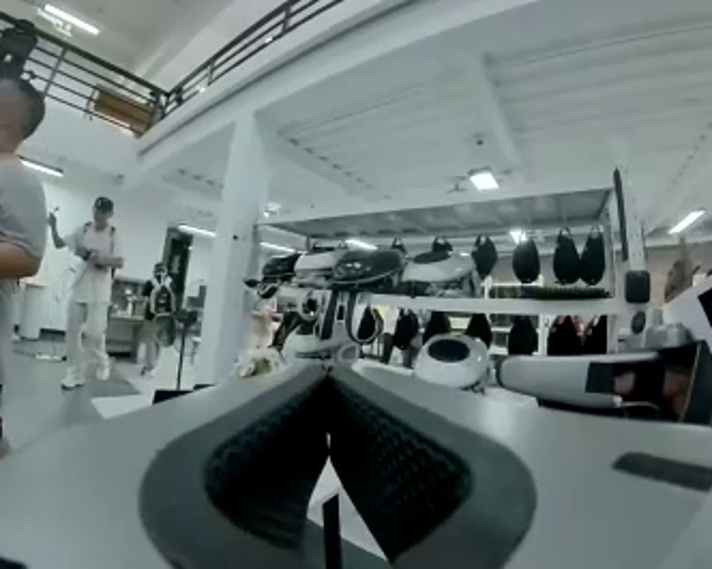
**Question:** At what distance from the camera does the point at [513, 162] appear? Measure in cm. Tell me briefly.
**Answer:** Along the camera's viewing axis, the point at [513, 162] is 253.9 cm out.

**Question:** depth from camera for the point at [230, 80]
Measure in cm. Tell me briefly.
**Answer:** The camera sees the point at [230, 80] at a depth of 201.1 cm.

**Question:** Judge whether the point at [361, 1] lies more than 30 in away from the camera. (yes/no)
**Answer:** yes

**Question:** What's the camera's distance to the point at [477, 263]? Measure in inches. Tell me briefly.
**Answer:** The camera sees the point at [477, 263] at a depth of 63.7 in.

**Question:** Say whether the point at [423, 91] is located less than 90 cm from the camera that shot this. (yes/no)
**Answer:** no

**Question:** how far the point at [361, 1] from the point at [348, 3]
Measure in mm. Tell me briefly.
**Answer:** Taking depth into account, the point at [361, 1] and the point at [348, 3] are 95 mm apart.

